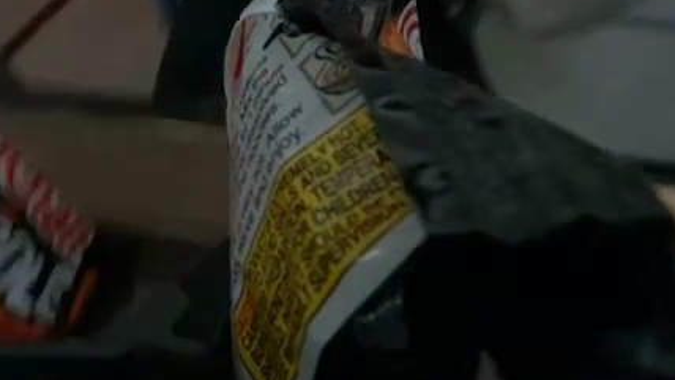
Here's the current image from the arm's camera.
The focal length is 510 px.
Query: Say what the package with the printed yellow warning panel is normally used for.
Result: It is normally used to hold and protect a food product and show its instructions and warnings.
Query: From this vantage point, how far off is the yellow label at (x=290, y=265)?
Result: 63 mm
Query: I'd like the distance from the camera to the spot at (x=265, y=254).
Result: 67 mm
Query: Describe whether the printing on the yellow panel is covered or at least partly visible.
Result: Partly visible
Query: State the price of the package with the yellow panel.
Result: Can't tell from the photo
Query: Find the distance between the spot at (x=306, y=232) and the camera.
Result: 63 mm
